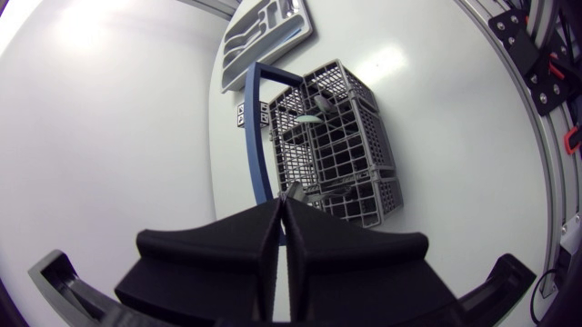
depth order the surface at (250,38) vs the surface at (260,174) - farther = the surface at (250,38)
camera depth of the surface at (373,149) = 236 mm
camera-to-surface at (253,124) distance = 201 mm
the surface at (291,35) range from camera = 494 mm
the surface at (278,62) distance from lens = 529 mm
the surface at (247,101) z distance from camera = 217 mm
